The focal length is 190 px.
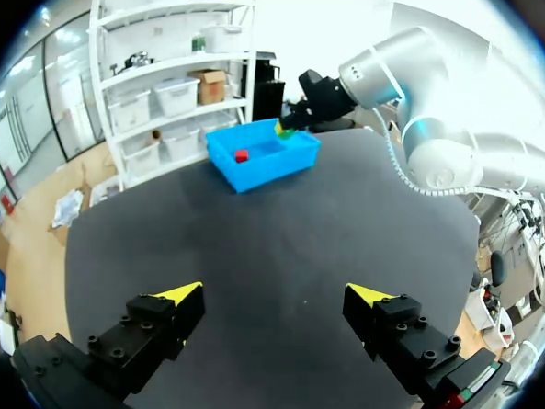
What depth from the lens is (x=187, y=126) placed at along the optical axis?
143.1 cm

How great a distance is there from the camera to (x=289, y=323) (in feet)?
0.745

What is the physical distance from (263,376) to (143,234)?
29.8 centimetres

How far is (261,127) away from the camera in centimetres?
50.5

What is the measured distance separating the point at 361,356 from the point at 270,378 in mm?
132

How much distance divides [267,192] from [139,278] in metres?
0.295

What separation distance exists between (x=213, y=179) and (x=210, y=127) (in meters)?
1.238

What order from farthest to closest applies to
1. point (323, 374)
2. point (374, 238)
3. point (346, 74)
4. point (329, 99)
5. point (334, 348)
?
point (374, 238)
point (329, 99)
point (346, 74)
point (334, 348)
point (323, 374)

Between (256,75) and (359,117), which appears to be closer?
(256,75)

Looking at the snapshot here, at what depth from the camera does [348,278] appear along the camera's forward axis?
0.921 feet

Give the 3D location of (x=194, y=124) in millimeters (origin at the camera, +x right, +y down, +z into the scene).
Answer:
(-660, -686, 1456)

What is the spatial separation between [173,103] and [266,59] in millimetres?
1015

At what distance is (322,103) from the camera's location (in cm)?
29.6

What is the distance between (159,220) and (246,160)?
23.6cm

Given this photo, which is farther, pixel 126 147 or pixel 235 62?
pixel 235 62

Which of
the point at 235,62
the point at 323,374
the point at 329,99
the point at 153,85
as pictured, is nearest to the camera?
the point at 323,374

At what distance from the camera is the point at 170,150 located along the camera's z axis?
51.91 inches

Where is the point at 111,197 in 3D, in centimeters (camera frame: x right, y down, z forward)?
(-38.2, -2.4, 34.4)

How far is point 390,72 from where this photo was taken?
19.6 centimetres

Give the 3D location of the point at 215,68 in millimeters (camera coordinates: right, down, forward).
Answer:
(-526, -1271, 1422)

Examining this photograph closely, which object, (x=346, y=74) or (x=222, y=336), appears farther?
(x=346, y=74)

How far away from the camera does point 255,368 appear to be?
17.8 cm

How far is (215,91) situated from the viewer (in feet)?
4.003
